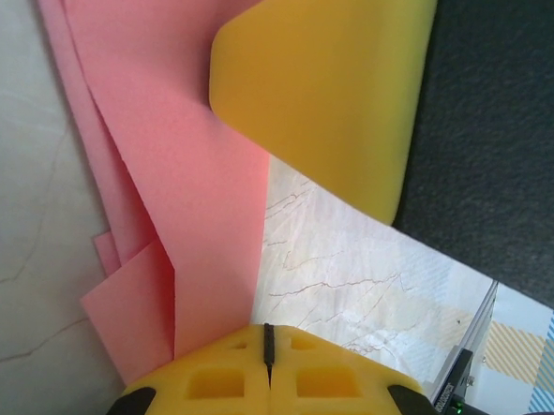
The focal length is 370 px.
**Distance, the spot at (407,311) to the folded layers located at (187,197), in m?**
0.175

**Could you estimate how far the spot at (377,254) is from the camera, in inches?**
6.0

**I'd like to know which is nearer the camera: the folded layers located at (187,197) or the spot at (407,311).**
folded layers located at (187,197)

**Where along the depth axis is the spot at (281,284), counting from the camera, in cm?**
10.1

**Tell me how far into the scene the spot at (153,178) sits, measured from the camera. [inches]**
2.4

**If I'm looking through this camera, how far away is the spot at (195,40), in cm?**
6.2

